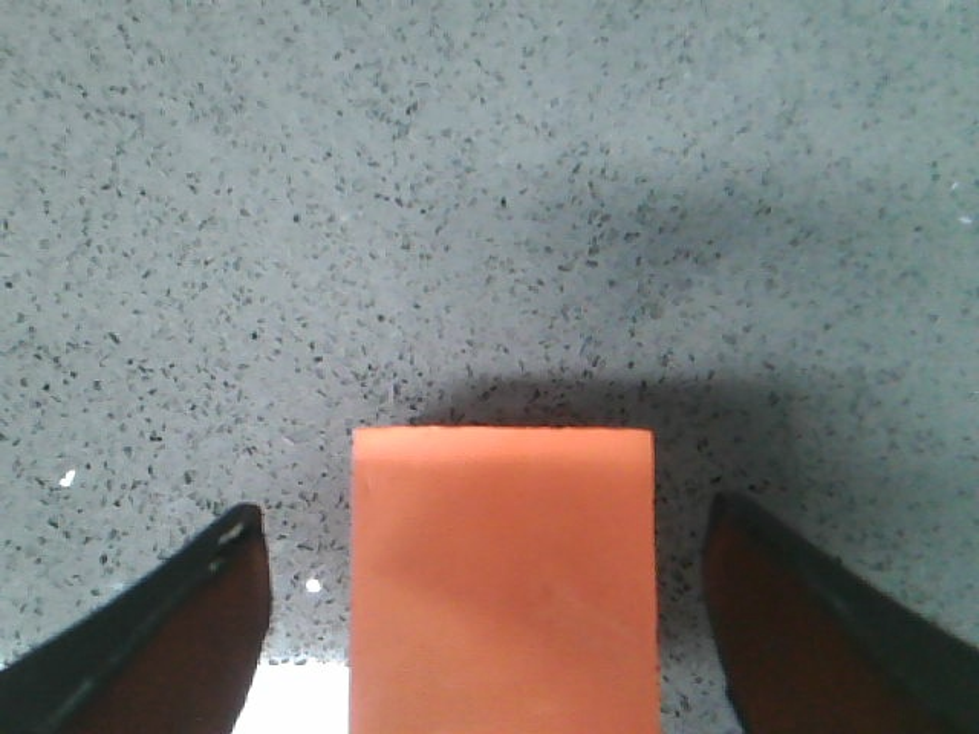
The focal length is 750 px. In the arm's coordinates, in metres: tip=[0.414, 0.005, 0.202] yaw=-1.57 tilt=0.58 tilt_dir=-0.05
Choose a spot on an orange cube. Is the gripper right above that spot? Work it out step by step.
Orange cube: at (504, 578)
Spot straight below the gripper: (498, 549)
Offset right in the image ≈ 0.001 m
Offset up in the image ≈ -0.005 m
Image right, in the arm's axes = (cos(yaw), sin(yaw)) = (cos(-1.57), sin(-1.57)) = (0.001, -1.000)
Image up, in the arm's axes = (-sin(yaw), cos(yaw)) = (1.000, 0.001)
Move = offset right × image right + offset up × image up = 0.001 × (0.001, -1.000) + (-0.005) × (1.000, 0.001) = (-0.005, -0.001) m
Target = tip + move = (0.414, 0.005) + (-0.005, -0.001) = (0.409, 0.004) m
Distance to move = √((-0.005)² + (-0.001)²) = 0.005 m
Lined up (within 0.02 m)? 0.005 < 0.02, so yes
